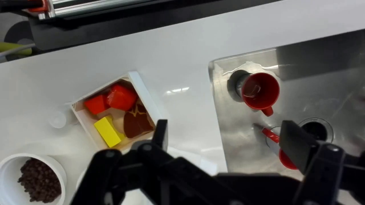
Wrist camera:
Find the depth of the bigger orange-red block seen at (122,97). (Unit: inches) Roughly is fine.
Around 16 in.
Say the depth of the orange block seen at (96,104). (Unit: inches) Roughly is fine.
It's about 16 in away.
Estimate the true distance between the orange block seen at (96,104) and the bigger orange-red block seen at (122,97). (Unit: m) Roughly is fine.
The distance is about 0.06 m.
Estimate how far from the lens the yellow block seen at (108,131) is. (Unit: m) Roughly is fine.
0.42 m.
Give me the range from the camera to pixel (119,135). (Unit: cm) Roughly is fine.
Looks like 43 cm.
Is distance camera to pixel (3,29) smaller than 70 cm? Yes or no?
No
